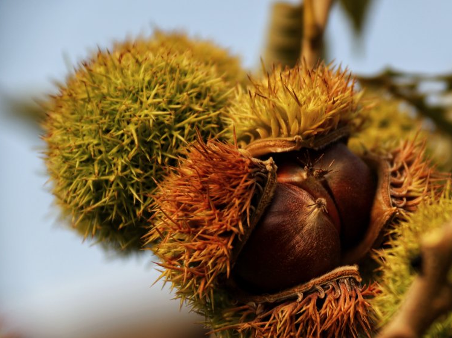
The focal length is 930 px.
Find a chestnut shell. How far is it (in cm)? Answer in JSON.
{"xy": [288, 243], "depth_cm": 21.9}
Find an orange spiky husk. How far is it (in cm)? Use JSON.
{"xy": [207, 215], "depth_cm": 21.3}
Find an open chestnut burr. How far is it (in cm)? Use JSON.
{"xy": [284, 219], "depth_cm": 22.1}
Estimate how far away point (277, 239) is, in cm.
21.9
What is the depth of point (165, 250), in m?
0.218
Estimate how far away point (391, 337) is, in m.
0.170
